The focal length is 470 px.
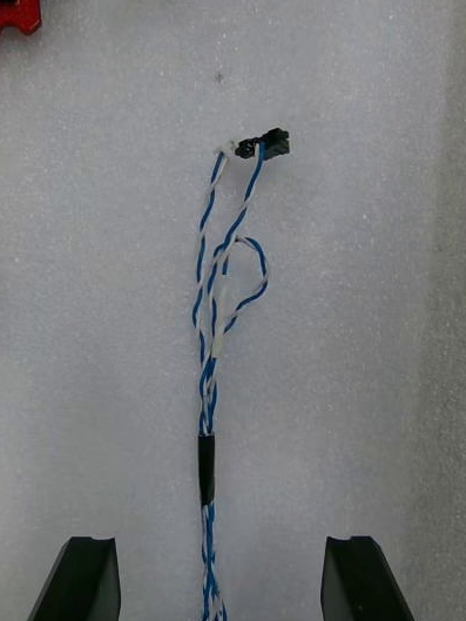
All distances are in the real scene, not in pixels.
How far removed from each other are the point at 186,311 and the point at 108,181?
4.4 cm

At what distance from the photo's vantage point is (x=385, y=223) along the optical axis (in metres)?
0.140

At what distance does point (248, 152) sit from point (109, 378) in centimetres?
7.7

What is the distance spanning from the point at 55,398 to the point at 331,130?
11.4cm

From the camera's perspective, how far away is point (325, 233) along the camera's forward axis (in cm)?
13.9

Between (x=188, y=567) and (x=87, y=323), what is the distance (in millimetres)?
80

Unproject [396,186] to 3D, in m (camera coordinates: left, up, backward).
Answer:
(-0.048, 0.037, -0.140)

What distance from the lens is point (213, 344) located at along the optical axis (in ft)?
0.452

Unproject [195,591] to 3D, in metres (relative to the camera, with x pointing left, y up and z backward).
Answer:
(0.011, -0.086, -0.137)

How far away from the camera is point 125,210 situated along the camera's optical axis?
0.136 metres

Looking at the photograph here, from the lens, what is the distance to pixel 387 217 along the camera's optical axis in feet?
0.458

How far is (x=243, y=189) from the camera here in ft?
0.451

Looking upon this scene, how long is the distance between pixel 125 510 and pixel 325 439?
0.211ft

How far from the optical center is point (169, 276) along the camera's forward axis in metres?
0.137

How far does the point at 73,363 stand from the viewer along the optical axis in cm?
13.6

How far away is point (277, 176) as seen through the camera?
0.453 ft

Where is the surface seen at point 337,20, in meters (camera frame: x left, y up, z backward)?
(-0.031, 0.085, -0.138)

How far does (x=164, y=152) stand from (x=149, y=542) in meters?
0.117
